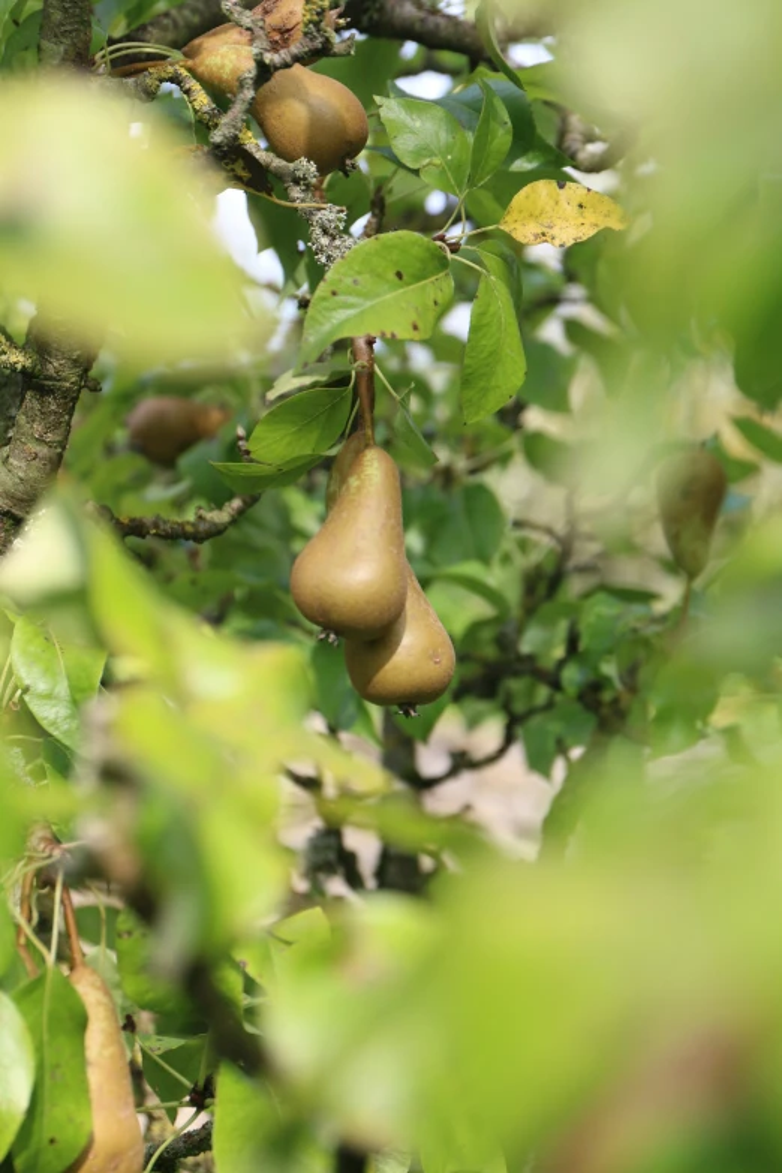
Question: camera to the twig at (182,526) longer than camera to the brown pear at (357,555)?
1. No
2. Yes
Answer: 2

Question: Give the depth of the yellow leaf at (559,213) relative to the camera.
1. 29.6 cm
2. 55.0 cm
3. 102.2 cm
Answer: 3

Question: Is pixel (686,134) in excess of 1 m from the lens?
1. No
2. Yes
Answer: 1

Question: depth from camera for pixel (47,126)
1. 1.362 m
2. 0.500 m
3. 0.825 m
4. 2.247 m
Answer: 2

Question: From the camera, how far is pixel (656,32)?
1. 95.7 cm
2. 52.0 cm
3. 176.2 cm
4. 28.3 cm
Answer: 2

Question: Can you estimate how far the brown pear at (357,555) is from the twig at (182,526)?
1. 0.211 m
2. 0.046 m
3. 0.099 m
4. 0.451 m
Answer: 1

